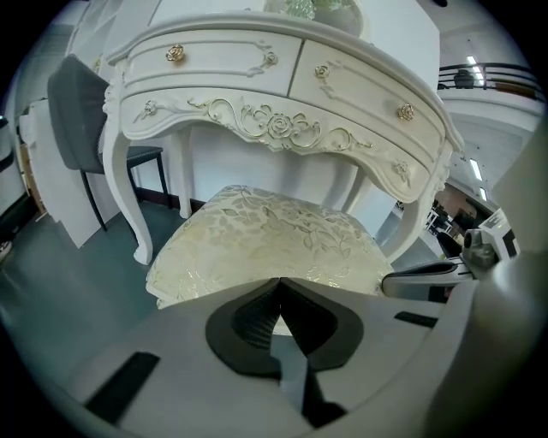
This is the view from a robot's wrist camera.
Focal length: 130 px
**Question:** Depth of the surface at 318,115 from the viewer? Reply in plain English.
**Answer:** The camera is 7 inches from the surface at 318,115.

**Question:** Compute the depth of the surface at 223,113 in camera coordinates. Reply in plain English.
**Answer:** Its depth is about 7 inches.

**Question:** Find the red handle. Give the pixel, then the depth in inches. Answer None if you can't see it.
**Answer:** None

